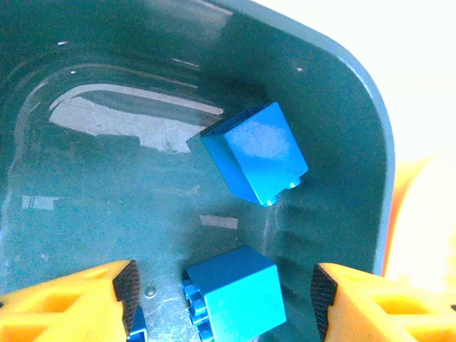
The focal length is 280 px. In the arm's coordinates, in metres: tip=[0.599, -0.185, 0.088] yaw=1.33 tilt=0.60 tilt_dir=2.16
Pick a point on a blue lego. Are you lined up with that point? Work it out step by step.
Blue lego: at (231, 288)
Spot straight below the gripper: (177, 235)
Error right in the picture ≈ 0.017 m
Error up in the picture ≈ -0.019 m
Picture right, in the arm's axes = (cos(yaw), sin(yaw)) = (cos(1.33), sin(1.33)) = (0.238, 0.971)
Picture up, in the arm's axes = (-sin(yaw), cos(yaw)) = (-0.971, 0.238)
Move = error right × picture right + error up × picture up = 0.017 × (0.238, 0.971) + (-0.019) × (-0.971, 0.238) = (0.022, 0.012) m
Goal = tip + move = (0.599, -0.185) + (0.022, 0.012) = (0.621, -0.173) m
Length of the move = √(0.022² + 0.012²) = 0.025 m
Lined up (within 0.02 m)? 0.025 ≥ 0.02, so no
